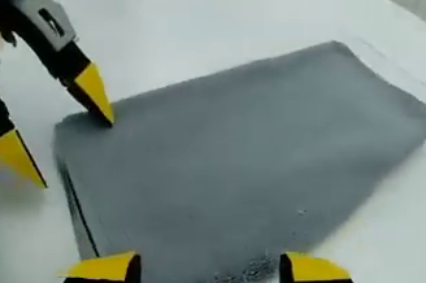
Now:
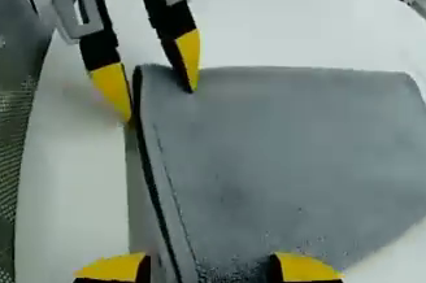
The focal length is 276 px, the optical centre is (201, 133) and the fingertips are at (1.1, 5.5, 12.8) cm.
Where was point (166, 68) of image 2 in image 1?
[82, 113]
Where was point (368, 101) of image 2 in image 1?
[302, 80]
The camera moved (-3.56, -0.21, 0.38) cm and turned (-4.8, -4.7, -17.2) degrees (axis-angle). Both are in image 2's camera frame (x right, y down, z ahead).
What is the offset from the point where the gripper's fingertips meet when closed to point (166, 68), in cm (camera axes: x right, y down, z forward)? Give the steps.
In image 1: (82, 113)
Lens distortion: too large to triangulate
Depth ≈ 21.0 cm
Right of the camera ≈ -2.7 cm
Down from the camera ≈ -5.1 cm
From the fingertips = (right, down, depth) − fingertips = (-2.7, -5.1, 21.0) − (1.1, 5.5, 12.8) = (-3.8, -10.6, 8.2) cm
Is that point where the fingertips would close? no
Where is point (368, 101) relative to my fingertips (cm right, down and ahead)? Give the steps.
In image 1: (302, 80)
Lens distortion: too large to triangulate
Depth ≈ 23.9 cm
Right of the camera ≈ 16.7 cm
Down from the camera ≈ -3.2 cm
From the fingertips = (right, down, depth) − fingertips = (16.7, -3.2, 23.9) − (1.1, 5.5, 12.8) = (15.6, -8.7, 11.1) cm
Is that point where the fingertips would close? no
